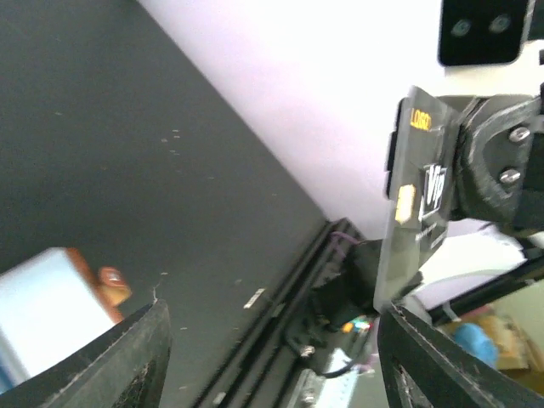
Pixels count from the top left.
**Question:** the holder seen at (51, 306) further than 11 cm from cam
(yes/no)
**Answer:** Yes

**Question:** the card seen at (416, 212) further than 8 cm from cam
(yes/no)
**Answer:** Yes

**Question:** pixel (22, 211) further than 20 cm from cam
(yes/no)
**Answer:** Yes

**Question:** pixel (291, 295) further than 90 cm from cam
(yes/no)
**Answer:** No

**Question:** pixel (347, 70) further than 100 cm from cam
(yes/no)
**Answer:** No

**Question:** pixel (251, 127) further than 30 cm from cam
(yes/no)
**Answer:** Yes

